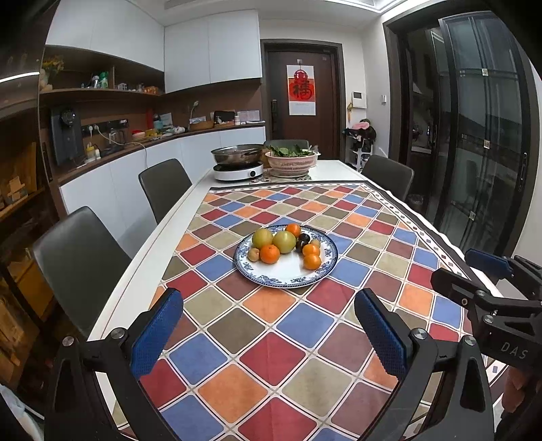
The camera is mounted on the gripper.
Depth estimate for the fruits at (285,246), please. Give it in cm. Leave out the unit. 42.5
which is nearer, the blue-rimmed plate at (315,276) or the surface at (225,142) blue-rimmed plate at (315,276)
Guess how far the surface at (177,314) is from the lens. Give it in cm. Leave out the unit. 10.0
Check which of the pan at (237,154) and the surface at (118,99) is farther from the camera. surface at (118,99)
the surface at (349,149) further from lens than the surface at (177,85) Yes
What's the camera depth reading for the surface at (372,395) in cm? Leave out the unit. 17.3
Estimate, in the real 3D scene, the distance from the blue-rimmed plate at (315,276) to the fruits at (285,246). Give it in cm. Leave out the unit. 9.6
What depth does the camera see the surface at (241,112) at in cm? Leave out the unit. 198.5
